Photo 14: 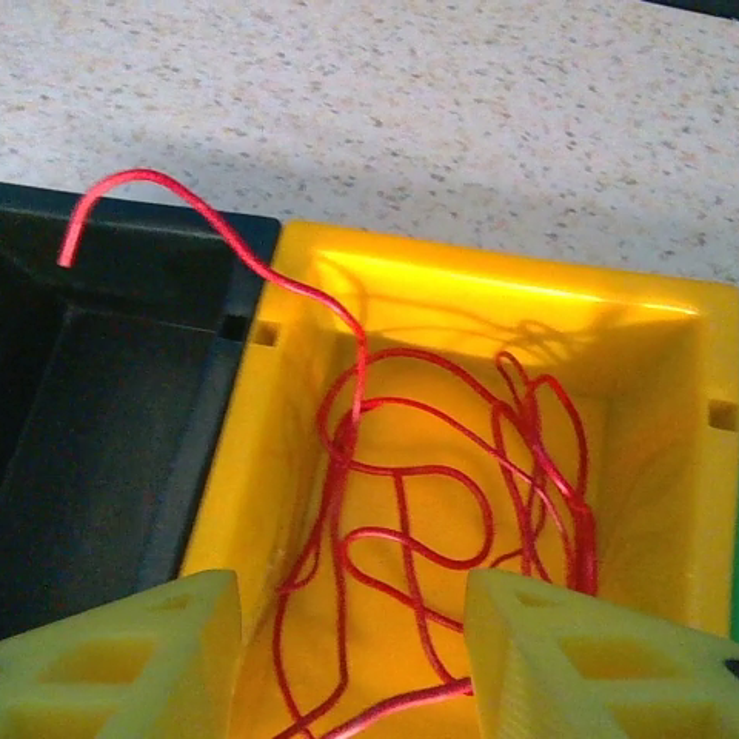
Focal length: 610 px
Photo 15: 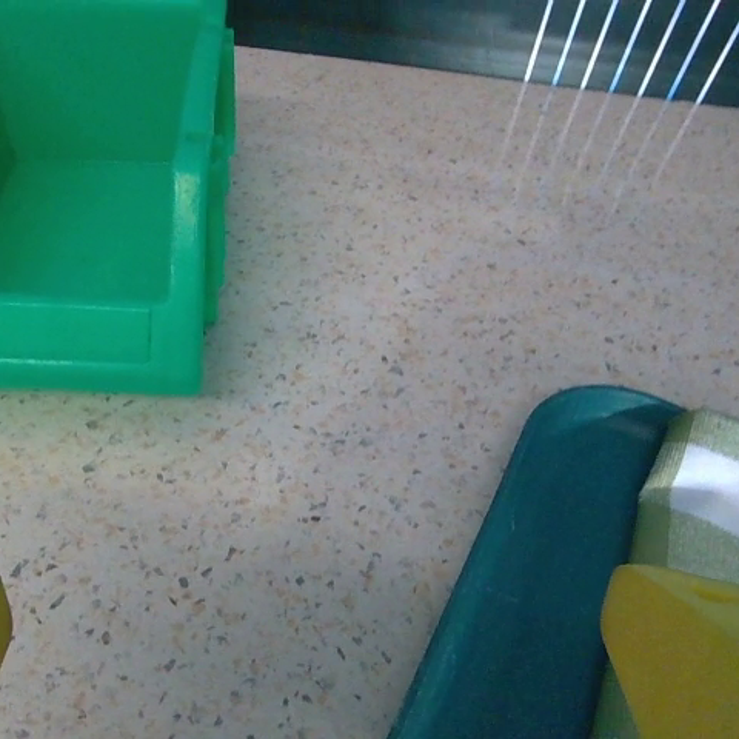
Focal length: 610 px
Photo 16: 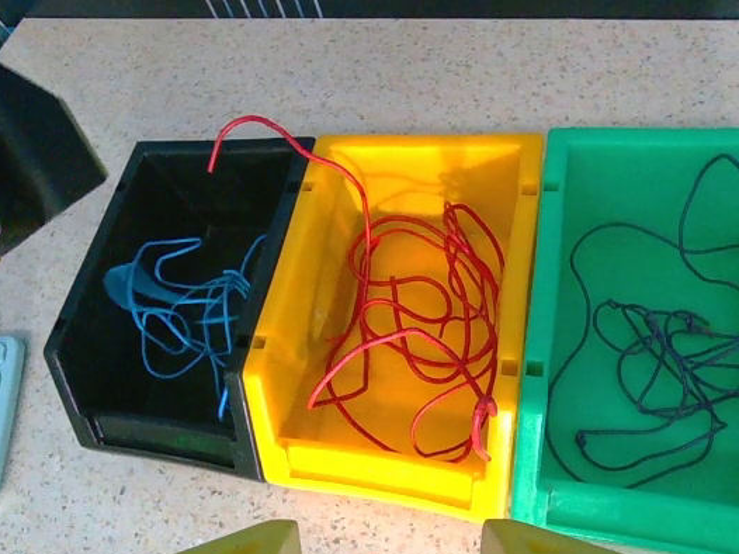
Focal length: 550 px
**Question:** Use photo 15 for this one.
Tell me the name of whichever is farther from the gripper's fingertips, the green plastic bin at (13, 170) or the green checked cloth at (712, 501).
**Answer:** The green plastic bin.

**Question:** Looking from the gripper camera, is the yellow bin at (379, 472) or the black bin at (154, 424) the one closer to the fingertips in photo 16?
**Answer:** The yellow bin.

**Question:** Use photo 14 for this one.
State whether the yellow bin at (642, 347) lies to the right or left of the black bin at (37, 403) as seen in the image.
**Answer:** Right.

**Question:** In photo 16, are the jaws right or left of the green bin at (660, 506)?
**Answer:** Left.

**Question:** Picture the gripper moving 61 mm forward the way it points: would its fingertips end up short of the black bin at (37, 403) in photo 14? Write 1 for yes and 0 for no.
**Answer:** 1

